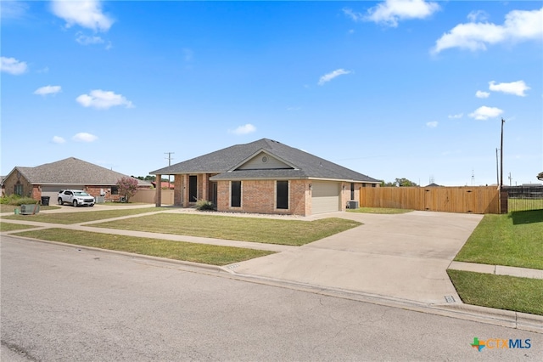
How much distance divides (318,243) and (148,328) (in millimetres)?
8575

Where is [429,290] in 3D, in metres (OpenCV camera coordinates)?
(3.35, 2.31, 7.10)

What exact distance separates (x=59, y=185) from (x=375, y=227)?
38.4 meters

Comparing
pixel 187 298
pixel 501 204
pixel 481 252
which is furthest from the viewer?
pixel 501 204

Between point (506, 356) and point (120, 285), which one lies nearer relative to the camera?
point (506, 356)

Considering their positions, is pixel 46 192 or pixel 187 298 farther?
pixel 46 192

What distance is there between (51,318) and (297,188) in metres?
18.9

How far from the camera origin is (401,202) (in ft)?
102

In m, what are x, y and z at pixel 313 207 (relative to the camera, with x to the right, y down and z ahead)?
(3.08, 1.96, 24.58)

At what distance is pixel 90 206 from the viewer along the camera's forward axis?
35344 millimetres

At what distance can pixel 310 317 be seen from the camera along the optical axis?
5629 millimetres

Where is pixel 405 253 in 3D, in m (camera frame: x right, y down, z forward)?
(4.40, 2.37, 10.95)

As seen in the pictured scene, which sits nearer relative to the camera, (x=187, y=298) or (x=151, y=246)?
(x=187, y=298)

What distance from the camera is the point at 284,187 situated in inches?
952

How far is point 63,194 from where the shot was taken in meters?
37.4

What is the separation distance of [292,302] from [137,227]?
13678 mm

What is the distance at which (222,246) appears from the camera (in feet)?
39.2

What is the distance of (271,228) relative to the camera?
55.8 ft

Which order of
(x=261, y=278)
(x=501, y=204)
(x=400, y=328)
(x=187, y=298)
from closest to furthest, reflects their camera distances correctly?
(x=400, y=328) < (x=187, y=298) < (x=261, y=278) < (x=501, y=204)

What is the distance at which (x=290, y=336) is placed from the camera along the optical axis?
15.9 feet

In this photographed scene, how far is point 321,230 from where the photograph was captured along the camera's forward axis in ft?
52.9

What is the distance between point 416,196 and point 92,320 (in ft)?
97.7

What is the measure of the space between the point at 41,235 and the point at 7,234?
2388mm
